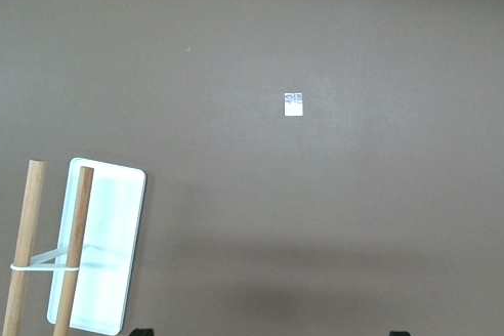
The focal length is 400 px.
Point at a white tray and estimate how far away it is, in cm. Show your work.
Pixel: (118, 186)
Edges: (82, 329), (109, 164)
Apparent size = sqrt((109 - 82)^2 + (329 - 164)^2) = 167 px
Real size: about 23.7 cm
Depth = focal length * real size / apparent size = 400 * 23.7 / 167 = 56.8 cm
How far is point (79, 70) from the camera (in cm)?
54.5
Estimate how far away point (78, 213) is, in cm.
44.2
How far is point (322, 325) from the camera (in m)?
0.555
